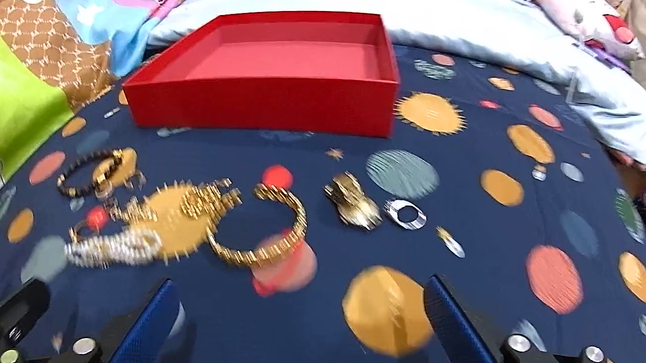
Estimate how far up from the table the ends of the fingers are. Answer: Roughly 0.027 m
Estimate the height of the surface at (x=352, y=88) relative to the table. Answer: Roughly 0.044 m
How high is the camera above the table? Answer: Roughly 0.146 m
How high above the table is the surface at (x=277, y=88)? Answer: Roughly 0.041 m
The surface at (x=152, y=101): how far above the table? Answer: Roughly 0.032 m
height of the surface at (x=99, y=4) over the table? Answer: Roughly 0.113 m
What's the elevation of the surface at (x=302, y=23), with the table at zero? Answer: Roughly 0.030 m
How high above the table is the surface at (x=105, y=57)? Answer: Roughly 0.035 m
